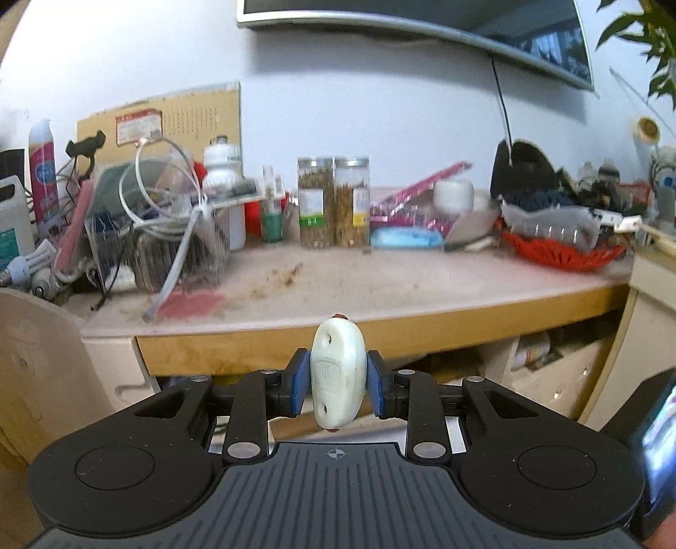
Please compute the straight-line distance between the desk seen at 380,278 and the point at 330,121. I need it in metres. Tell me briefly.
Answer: Somewhere around 0.400 meters.
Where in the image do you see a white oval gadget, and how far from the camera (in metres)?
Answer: 338,373, 0.132 meters
